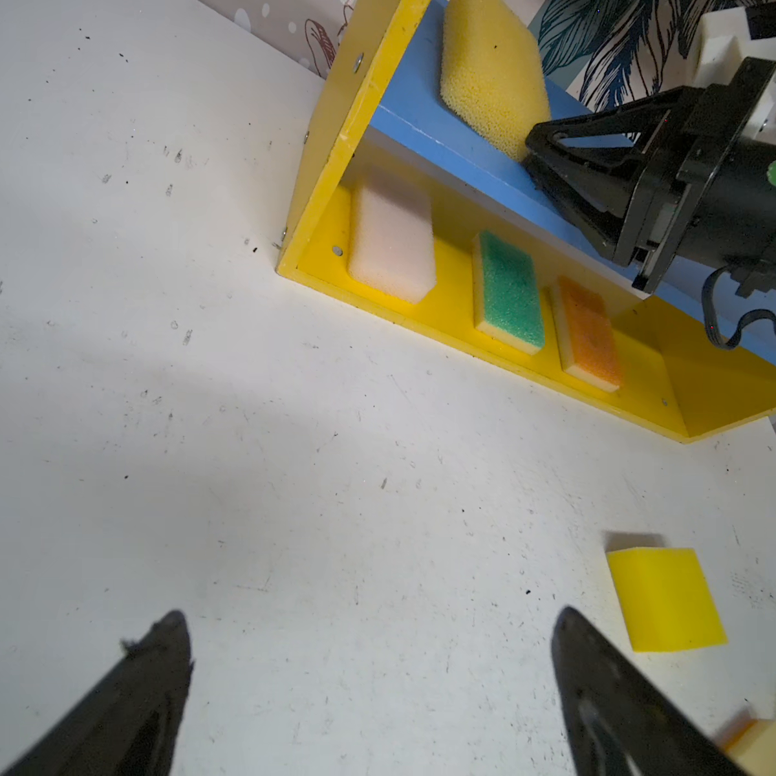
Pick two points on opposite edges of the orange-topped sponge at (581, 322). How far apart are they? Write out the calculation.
Physical span ~ 11.7 cm
Opposite edges: (572, 281), (595, 386)
Span in the image = sqrt((595 - 572)**2 + (386 - 281)**2) = 107 px
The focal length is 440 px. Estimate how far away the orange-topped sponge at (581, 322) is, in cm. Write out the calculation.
Depth = focal length * physical span / span in the image = 440 * 11.7 / 107 = 48.1 cm
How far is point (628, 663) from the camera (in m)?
0.08
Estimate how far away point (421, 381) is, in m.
0.36
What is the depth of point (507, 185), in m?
0.27
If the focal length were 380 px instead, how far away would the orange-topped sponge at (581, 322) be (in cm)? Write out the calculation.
Depth = focal length * physical span / span in the image = 380 * 11.7 / 107 = 41.6 cm
